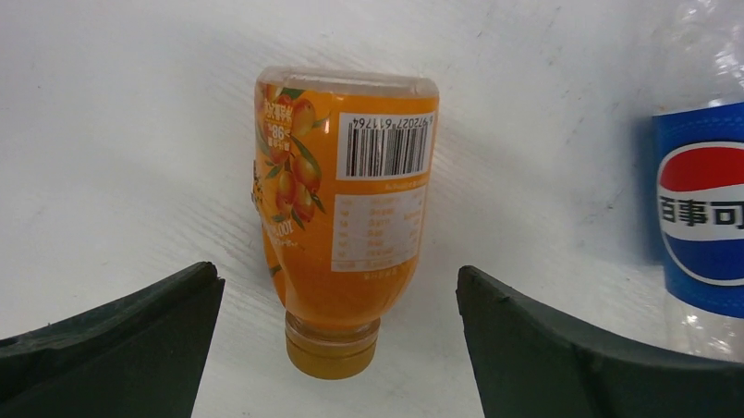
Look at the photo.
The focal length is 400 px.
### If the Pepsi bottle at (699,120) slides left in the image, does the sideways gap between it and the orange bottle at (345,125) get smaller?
Yes.

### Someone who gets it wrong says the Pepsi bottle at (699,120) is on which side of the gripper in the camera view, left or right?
Left.

